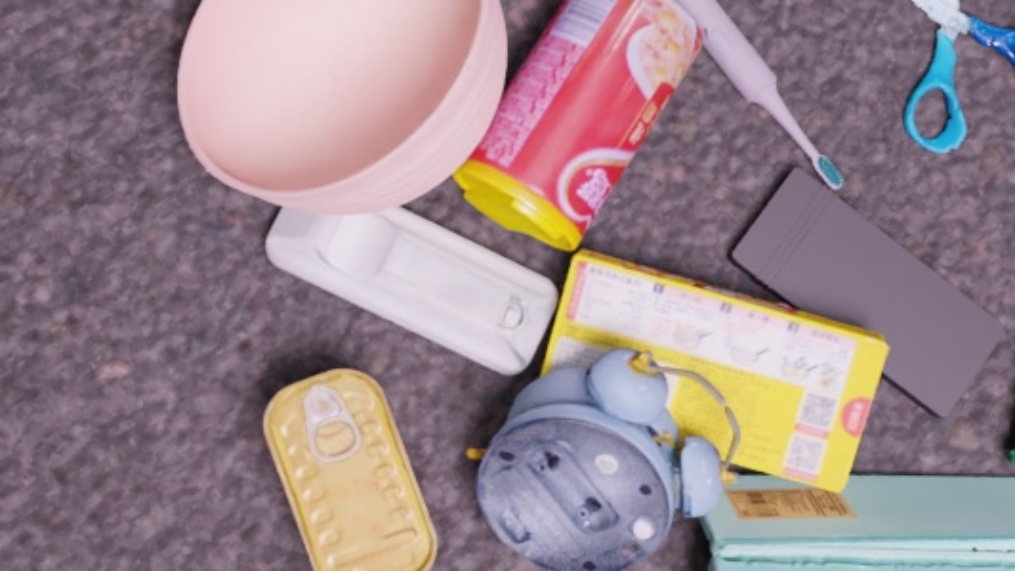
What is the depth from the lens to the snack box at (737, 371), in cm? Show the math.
Opposite edges: (552, 325), (869, 419)
Actual span across the view ~ 15.4 cm
Span in pixels = sqrt((869 - 552)**2 + (419 - 325)**2) = 331 px
Focal length ~ 1750 px
Depth = focal length * actual span / span in pixels = 1750 * 15.4 / 331 = 81.4 cm
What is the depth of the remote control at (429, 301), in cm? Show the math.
Opposite edges: (281, 209), (545, 336)
Actual span across the view ~ 13.6 cm
Span in pixels = sqrt((545 - 281)**2 + (336 - 209)**2) = 293 px
Depth = focal length * actual span / span in pixels = 1750 * 13.6 / 293 = 81.2 cm
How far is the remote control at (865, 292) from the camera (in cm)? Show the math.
Opposite edges: (759, 211), (977, 376)
Actual span across the view ~ 13.4 cm
Span in pixels = sqrt((977 - 759)**2 + (376 - 211)**2) = 273 px
Depth = focal length * actual span / span in pixels = 1750 * 13.4 / 273 = 85.9 cm
